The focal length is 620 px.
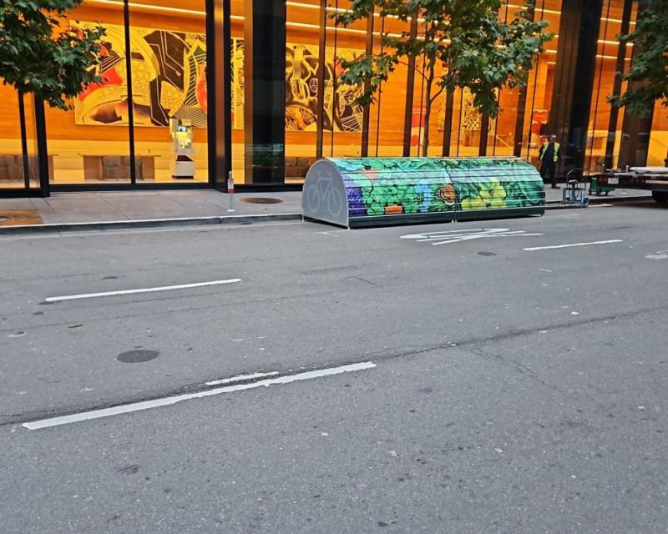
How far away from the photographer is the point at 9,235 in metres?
11.2

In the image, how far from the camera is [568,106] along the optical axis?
23938 mm

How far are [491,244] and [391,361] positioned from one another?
640cm

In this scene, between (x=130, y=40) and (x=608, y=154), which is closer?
(x=130, y=40)

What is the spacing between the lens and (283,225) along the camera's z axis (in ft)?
43.5

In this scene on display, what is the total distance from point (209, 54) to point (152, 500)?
56.2 ft

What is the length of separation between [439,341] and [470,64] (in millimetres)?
10934

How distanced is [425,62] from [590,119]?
29.6 ft

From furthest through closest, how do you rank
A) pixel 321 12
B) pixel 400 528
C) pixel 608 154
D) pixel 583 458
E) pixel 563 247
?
pixel 608 154, pixel 321 12, pixel 563 247, pixel 583 458, pixel 400 528

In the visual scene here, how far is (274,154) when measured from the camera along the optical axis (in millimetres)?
18547

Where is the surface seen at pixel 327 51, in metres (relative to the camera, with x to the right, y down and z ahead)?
(-0.20, -6.78, 19.42)

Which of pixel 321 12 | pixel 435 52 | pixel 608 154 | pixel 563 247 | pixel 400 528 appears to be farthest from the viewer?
pixel 608 154

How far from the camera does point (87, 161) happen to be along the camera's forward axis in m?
17.4

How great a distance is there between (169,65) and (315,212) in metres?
7.83

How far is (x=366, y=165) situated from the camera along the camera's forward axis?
43.3ft

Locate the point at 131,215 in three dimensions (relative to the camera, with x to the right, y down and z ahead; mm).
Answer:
(-4333, -1099, 13227)

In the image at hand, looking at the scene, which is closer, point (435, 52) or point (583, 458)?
point (583, 458)

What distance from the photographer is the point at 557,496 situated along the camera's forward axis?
340 cm

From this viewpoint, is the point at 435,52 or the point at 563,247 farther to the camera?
the point at 435,52

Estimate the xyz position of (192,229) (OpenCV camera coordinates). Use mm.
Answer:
(-2885, -775, 12602)

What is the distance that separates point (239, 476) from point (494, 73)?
1381 cm

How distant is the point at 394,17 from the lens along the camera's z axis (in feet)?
64.5

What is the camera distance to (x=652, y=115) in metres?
25.8
